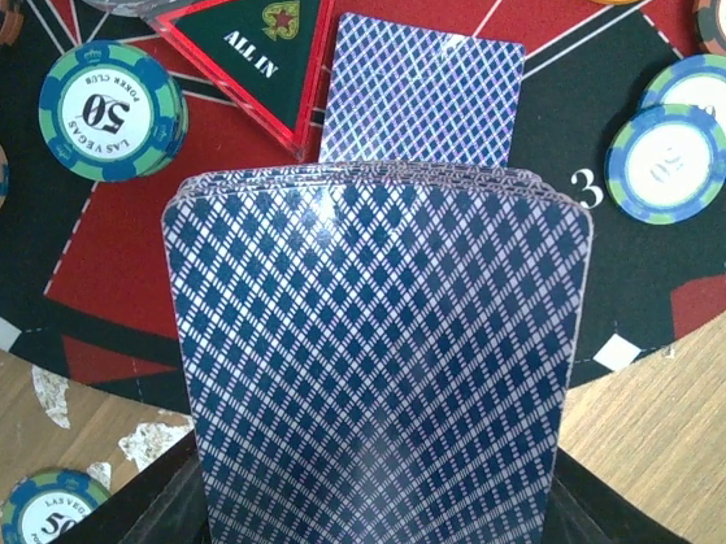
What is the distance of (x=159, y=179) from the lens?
168mm

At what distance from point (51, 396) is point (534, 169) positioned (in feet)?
0.606

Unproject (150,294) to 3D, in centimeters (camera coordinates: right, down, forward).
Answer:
(-7.2, 0.7, 17.2)

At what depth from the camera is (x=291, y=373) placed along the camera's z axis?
6.4cm

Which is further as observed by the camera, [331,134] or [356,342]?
[331,134]

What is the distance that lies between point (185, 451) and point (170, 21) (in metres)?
0.139

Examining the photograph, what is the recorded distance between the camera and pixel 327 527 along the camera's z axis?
2.88 inches

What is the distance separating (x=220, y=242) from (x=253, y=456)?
30 millimetres

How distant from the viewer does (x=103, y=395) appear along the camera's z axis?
0.578 ft

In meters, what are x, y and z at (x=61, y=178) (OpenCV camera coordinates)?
(-0.100, -0.031, 0.167)

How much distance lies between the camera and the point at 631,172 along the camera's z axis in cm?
17.0

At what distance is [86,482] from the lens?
6.96 inches

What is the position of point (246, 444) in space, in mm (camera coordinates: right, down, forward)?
(-16, 23, 68)

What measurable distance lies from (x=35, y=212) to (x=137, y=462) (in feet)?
0.305

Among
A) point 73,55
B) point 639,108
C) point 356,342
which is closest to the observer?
point 356,342

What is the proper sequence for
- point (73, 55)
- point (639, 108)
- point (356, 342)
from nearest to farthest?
point (356, 342) < point (73, 55) < point (639, 108)

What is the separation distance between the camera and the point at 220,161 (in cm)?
16.9

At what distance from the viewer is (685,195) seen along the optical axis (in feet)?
0.560

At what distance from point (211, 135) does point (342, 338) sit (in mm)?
127

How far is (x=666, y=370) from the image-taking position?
0.606 feet

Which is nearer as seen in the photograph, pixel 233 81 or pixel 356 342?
pixel 356 342

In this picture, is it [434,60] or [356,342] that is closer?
[356,342]
